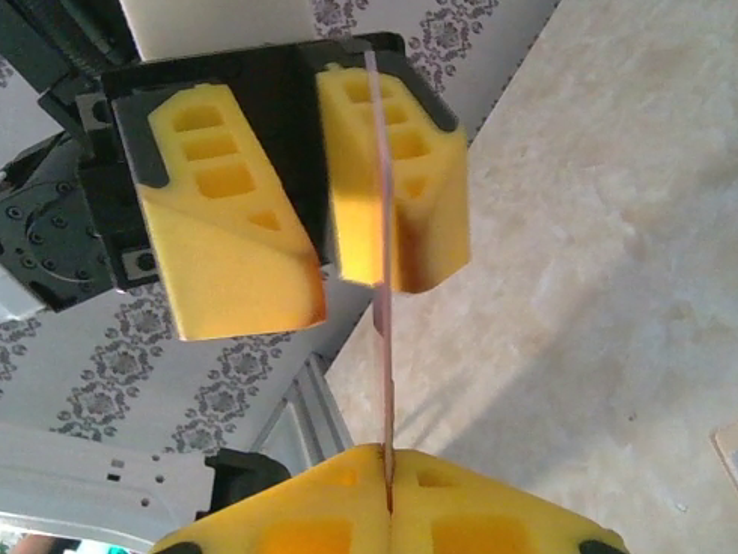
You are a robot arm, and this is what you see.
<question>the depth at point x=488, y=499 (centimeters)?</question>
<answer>7.4 centimeters</answer>
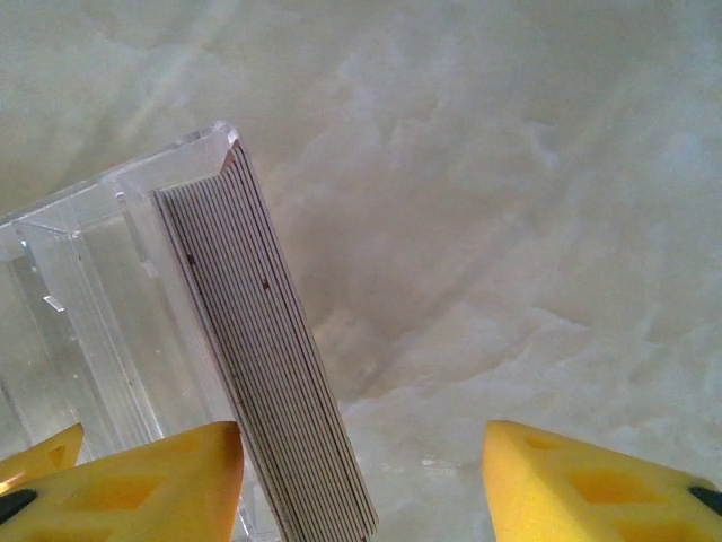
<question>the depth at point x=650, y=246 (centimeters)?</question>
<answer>15.9 centimeters</answer>
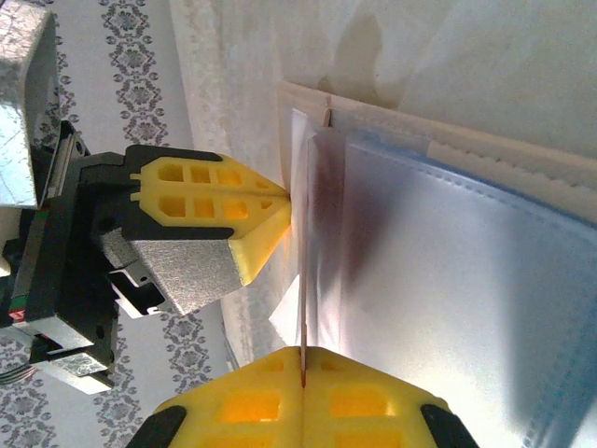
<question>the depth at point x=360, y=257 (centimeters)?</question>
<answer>11.4 centimeters</answer>
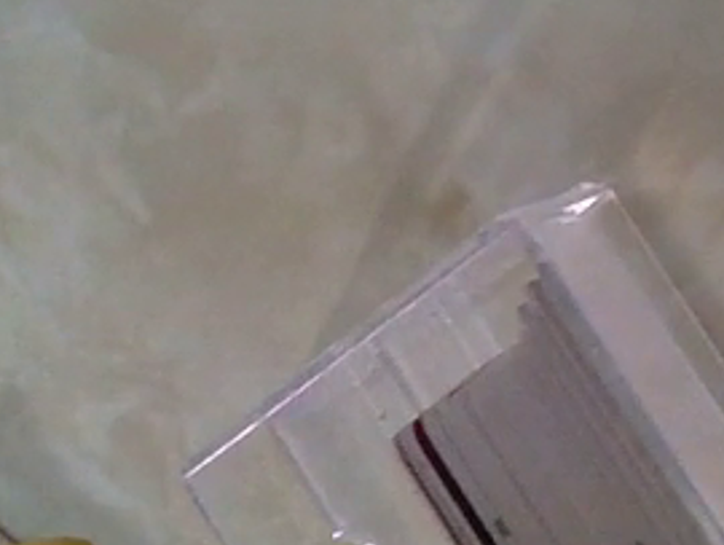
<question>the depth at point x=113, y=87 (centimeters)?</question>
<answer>24.7 centimeters</answer>
